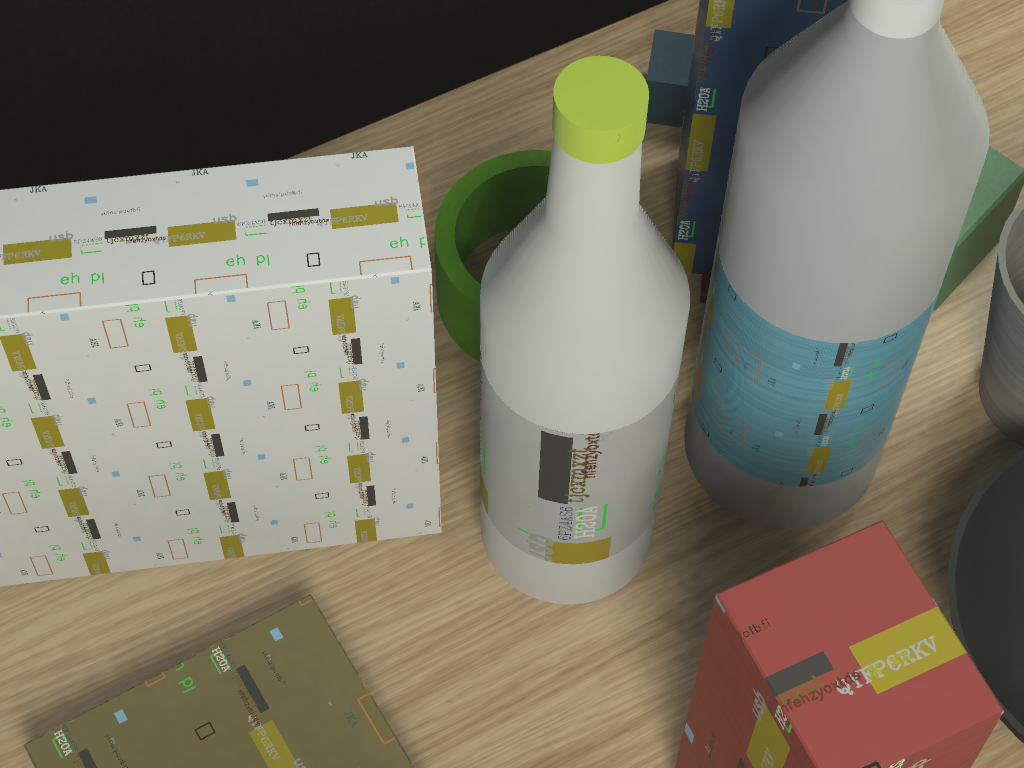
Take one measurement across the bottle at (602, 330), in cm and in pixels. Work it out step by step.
Physical size ≈ 7.4 cm
Edge pixels: (480, 330), (685, 330)
Apparent size = 685 - 480 = 205 px
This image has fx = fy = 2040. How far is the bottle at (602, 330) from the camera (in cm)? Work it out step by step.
Distance from the camera = focal length * physical size / apparent size = 2040 * 7.4 / 205 = 73.6 cm
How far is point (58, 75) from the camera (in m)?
1.319
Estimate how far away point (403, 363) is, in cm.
76.9
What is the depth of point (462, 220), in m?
0.937
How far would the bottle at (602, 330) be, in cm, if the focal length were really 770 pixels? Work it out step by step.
Distance from the camera = focal length * physical size / apparent size = 770 * 7.4 / 205 = 27.8 cm
